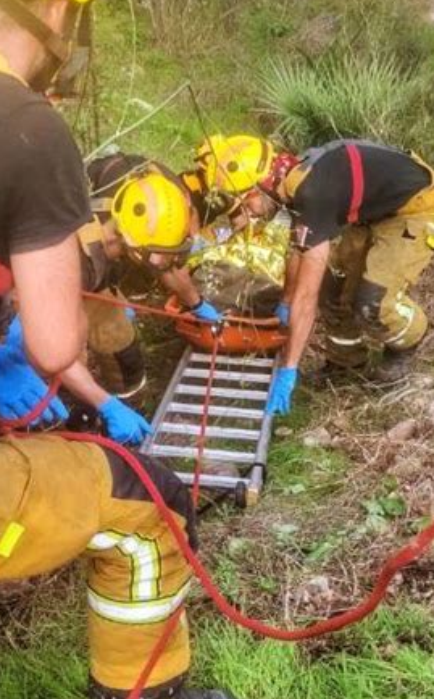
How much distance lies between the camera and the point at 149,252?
394 centimetres

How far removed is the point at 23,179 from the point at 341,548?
6.17ft

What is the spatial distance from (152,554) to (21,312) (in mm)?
719

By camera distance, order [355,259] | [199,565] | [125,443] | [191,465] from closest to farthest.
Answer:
[199,565] → [125,443] → [191,465] → [355,259]

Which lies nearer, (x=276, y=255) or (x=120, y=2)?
(x=276, y=255)

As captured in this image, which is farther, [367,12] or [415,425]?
[367,12]

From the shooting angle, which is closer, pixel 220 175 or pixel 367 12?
pixel 220 175

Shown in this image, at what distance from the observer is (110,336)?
419cm

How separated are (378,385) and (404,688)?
2190 mm

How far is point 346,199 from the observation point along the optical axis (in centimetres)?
424

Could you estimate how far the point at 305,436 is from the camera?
4230 mm

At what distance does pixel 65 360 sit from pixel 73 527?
391mm

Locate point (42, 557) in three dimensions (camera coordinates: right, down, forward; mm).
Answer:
(-377, 448, 2091)

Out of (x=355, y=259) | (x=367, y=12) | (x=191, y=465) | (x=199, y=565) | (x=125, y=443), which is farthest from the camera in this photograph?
(x=367, y=12)

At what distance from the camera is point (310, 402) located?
4628 millimetres

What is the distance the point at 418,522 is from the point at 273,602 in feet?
2.04

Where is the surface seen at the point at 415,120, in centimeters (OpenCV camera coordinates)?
(141, -163, 679)

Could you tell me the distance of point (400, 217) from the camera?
183 inches

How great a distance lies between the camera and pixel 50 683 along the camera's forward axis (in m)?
2.58

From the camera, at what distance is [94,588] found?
234 cm

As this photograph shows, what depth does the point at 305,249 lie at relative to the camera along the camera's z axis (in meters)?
4.12

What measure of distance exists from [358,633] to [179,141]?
516 centimetres

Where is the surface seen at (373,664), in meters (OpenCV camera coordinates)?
(0.42, 0.84, 2.63)
